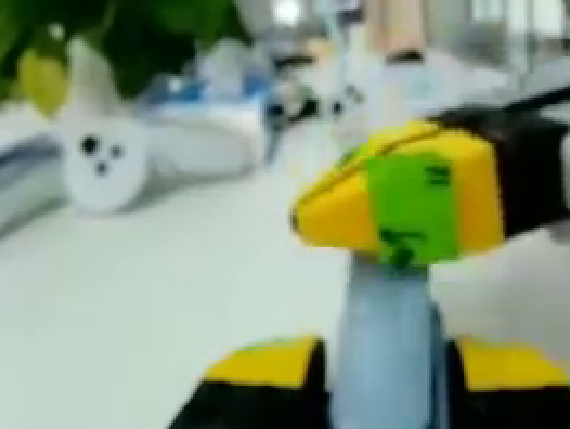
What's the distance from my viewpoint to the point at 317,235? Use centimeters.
around 10.4 cm

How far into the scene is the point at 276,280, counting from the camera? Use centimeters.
around 20.4 cm

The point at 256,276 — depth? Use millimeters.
around 210 mm

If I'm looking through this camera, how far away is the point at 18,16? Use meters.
around 0.299 m

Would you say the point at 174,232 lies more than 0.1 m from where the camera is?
yes

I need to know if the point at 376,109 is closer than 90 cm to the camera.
yes

